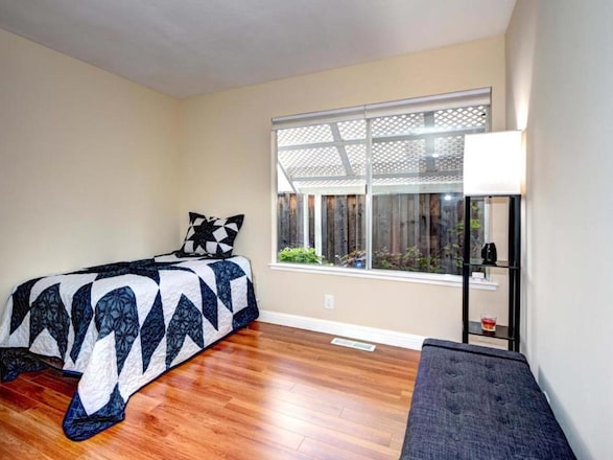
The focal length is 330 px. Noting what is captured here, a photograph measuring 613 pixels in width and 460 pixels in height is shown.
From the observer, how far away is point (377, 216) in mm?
2878

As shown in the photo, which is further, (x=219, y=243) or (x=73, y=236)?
(x=219, y=243)

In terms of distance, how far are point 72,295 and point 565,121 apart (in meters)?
2.56

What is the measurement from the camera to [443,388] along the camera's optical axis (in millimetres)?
1282

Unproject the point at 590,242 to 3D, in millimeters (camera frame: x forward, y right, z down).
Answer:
(1038, 866, 37)

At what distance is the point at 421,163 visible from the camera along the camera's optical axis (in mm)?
2717

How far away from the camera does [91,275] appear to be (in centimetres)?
222

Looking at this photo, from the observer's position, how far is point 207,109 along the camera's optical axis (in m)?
3.49

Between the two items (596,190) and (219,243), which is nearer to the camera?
(596,190)

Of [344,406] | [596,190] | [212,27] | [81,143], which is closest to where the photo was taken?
[596,190]

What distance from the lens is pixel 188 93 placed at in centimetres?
345

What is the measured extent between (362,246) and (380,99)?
1237mm

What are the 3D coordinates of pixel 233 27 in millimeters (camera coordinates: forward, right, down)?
(2247, -501, -1381)

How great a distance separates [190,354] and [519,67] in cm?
282

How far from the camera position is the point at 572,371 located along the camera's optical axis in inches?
46.0

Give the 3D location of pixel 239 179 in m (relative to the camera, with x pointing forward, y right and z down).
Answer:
(3.35, -0.68, -0.52)

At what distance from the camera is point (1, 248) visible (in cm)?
217

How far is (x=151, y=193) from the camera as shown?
3339 mm

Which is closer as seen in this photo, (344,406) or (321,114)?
(344,406)

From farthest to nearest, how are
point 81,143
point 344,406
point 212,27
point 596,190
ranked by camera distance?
1. point 81,143
2. point 212,27
3. point 344,406
4. point 596,190

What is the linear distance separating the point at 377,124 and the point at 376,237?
0.97 m

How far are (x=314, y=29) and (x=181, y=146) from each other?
2.05 m

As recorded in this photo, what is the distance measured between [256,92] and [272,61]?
0.54m
